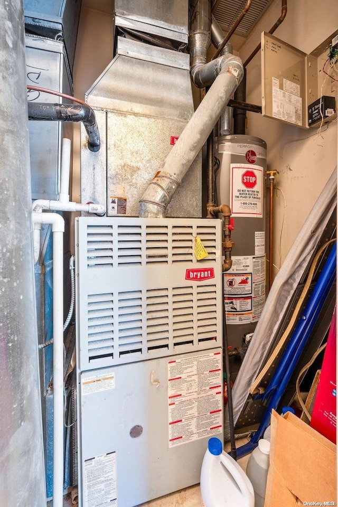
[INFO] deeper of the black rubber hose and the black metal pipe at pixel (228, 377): the black metal pipe
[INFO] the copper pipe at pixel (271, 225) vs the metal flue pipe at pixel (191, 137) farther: the copper pipe
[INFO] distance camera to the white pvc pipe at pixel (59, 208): 39 inches
